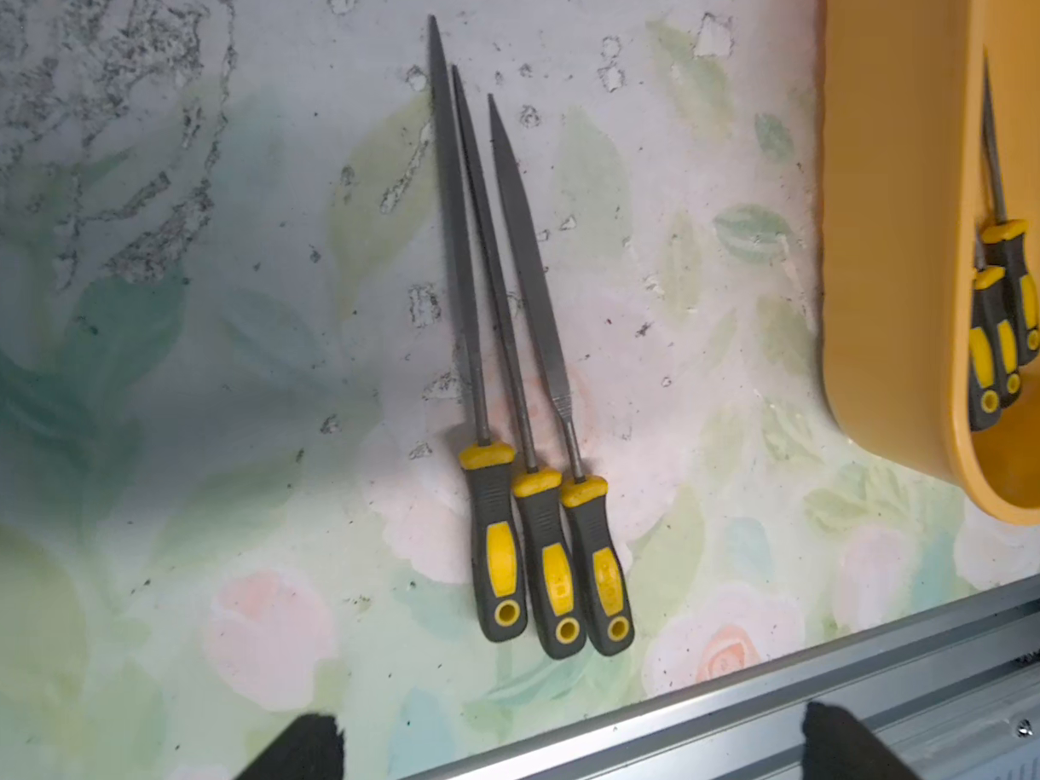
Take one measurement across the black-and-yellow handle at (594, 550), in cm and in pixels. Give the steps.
True size ≈ 5.9 cm
Opposite edges: (581, 480), (615, 654)
Apparent size = √((615 - 581)² + (654 - 480)²) = 177 px
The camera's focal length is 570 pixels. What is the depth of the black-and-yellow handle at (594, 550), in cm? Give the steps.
Depth = focal length × true size / apparent size = 570 × 5.9 / 177 = 19.0 cm
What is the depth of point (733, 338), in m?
0.21
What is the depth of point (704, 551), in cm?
22.3
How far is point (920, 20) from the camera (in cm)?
16.3
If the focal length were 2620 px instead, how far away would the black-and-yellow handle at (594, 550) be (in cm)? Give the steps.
Depth = focal length × true size / apparent size = 2620 × 5.9 / 177 = 87.3 cm
